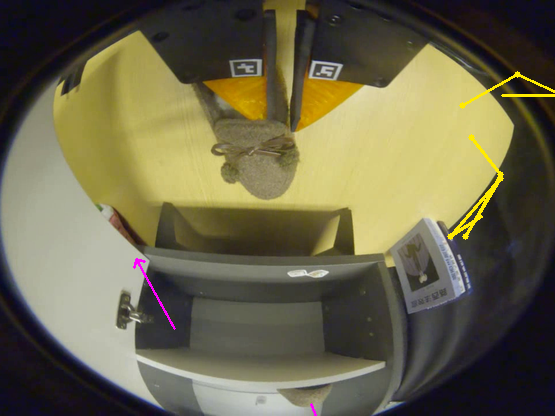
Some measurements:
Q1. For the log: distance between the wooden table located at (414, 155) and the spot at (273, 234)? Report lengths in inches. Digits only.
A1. 12.0

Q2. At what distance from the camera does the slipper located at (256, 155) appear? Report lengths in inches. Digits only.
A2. 6.3

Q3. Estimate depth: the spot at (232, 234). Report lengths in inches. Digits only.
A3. 14.5

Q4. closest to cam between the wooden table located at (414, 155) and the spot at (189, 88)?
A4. spot at (189, 88)

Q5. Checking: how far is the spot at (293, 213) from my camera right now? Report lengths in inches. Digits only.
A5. 12.7

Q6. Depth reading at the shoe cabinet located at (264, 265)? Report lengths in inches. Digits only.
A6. 8.5

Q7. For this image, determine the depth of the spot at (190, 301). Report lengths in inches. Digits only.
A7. 15.0

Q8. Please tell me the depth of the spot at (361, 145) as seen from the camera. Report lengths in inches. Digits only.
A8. 8.6

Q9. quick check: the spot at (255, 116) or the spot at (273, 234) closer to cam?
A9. spot at (255, 116)

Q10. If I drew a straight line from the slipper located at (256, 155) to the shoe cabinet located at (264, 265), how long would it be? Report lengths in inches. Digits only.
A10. 5.6

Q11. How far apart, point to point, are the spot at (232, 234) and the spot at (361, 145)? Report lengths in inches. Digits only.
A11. 11.5

